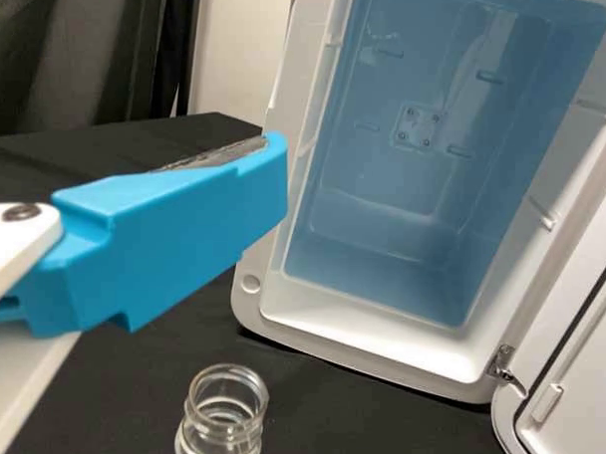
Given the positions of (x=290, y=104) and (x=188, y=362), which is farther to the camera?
(x=188, y=362)

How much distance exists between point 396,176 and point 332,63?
0.214m

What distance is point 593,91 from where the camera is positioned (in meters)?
0.337

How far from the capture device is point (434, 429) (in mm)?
378

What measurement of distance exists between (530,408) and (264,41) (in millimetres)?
1124

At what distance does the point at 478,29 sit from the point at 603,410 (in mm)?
382

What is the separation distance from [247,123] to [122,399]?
94.5 centimetres

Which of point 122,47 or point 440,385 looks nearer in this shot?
point 440,385

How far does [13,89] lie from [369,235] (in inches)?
36.78

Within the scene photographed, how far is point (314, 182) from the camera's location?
561 mm

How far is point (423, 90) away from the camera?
1.654 feet

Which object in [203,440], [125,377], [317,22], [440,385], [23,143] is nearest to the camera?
[203,440]

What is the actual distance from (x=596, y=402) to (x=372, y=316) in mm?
204

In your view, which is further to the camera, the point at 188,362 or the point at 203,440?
the point at 188,362

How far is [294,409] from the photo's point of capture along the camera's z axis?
1.190 feet

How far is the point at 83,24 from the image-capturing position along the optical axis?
1087 millimetres

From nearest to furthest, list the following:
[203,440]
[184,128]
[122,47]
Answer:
[203,440] < [184,128] < [122,47]

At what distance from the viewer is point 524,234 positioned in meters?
0.387

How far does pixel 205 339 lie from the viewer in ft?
1.356

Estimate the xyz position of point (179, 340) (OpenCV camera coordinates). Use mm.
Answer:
(-114, 106, 403)

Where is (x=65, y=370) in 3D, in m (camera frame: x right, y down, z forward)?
(-0.189, 0.114, 0.349)

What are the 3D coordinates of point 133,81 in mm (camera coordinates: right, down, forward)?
(-491, -422, 1265)

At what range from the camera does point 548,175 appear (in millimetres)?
372
